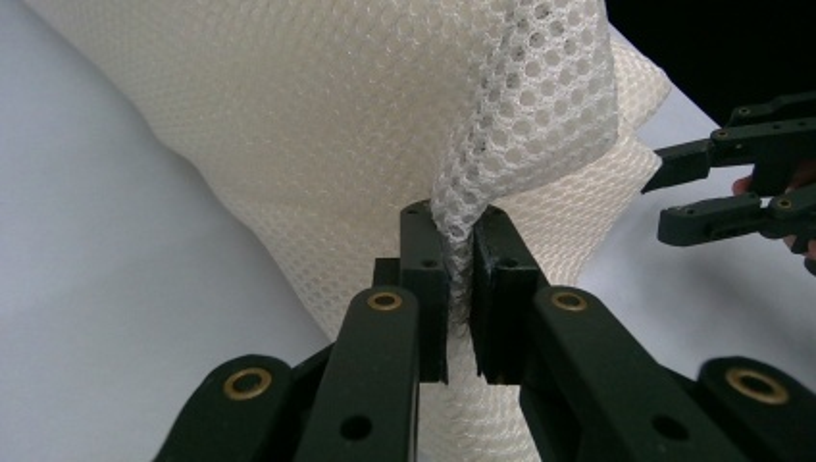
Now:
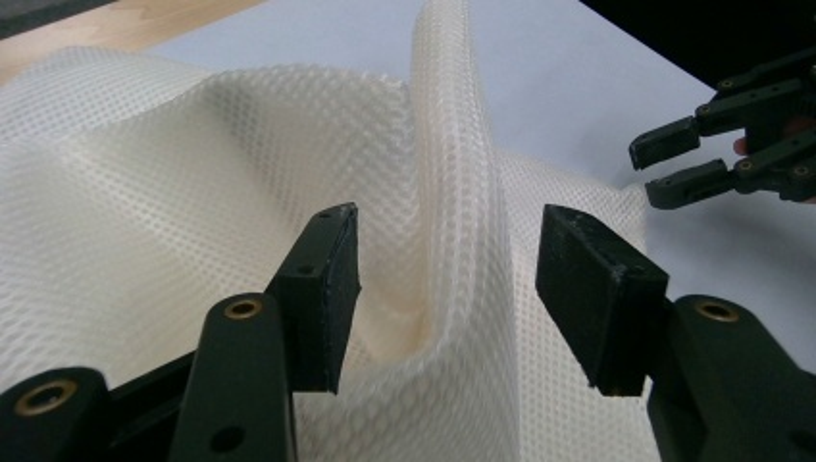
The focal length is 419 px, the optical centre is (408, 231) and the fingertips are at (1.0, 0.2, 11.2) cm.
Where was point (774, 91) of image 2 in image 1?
[800, 126]
